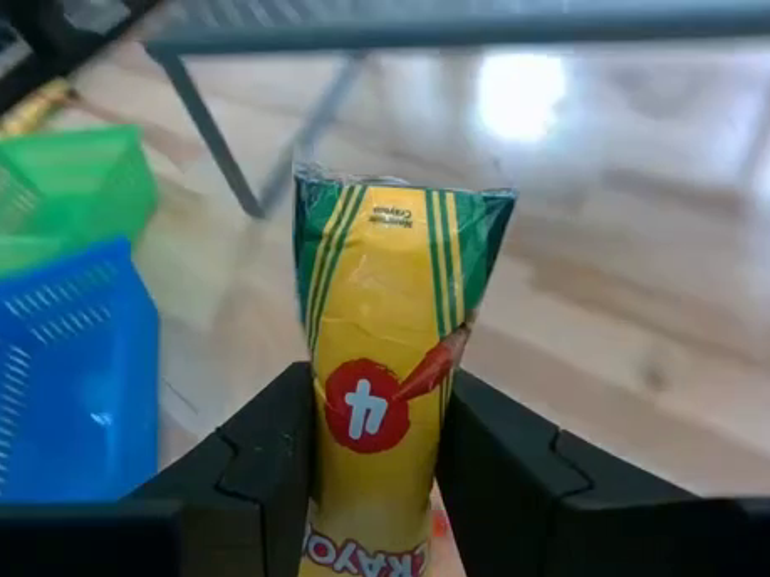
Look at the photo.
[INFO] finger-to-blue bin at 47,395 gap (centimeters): 29.0
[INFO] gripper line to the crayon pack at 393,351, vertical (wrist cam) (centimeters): up: 2.0
